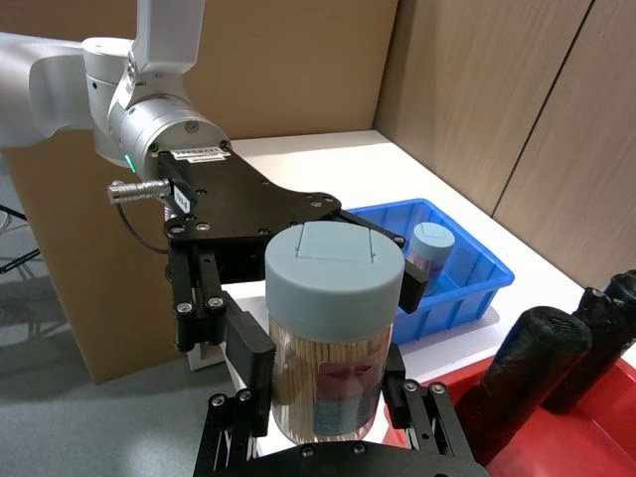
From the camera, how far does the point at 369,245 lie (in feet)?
0.446

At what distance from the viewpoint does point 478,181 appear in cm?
69.1

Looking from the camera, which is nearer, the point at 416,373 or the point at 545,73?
the point at 416,373

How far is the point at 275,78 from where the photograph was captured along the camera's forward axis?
0.749m

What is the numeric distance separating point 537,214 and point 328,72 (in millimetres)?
475

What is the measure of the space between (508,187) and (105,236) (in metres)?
0.745

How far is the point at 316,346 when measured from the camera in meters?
0.124

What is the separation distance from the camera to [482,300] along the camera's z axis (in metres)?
0.457

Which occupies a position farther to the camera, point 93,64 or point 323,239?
point 93,64

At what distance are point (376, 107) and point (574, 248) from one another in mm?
518

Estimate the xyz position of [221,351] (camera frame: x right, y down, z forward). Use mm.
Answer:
(-265, 313, 1089)

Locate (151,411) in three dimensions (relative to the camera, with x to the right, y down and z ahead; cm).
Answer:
(-41.3, 43.4, 97.4)

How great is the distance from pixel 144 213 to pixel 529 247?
0.699 metres

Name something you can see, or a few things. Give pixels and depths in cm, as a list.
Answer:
- blue box [467, 290]: 41.3 cm
- held jar [333, 339]: 12.2 cm

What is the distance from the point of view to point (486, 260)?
0.466m

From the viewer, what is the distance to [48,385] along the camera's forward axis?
1.006 metres

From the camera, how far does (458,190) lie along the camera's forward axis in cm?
73.7

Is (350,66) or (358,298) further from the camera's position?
(350,66)
